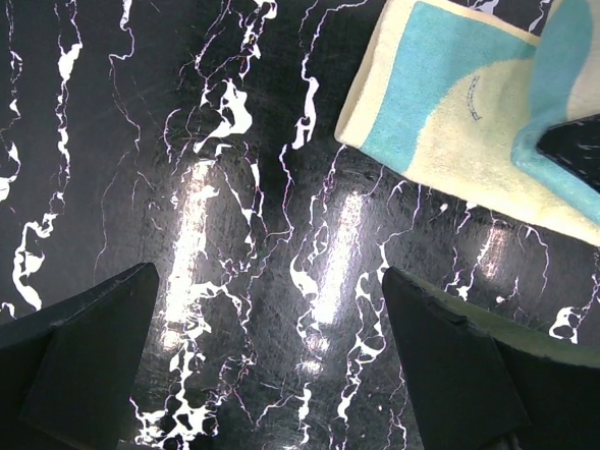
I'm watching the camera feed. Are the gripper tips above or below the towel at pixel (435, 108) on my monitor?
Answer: Below.
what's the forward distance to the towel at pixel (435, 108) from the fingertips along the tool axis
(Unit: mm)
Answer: 161
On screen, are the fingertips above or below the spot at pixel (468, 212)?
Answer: Below.
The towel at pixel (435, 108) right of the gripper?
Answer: Yes.
